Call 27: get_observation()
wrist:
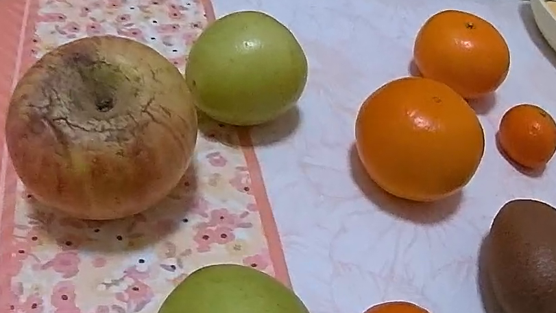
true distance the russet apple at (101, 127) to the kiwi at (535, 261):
171mm
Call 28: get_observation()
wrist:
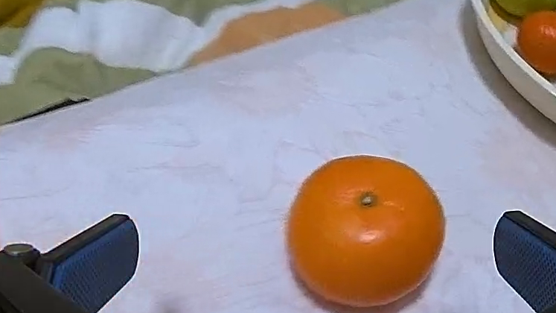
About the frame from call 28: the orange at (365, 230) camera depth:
184mm
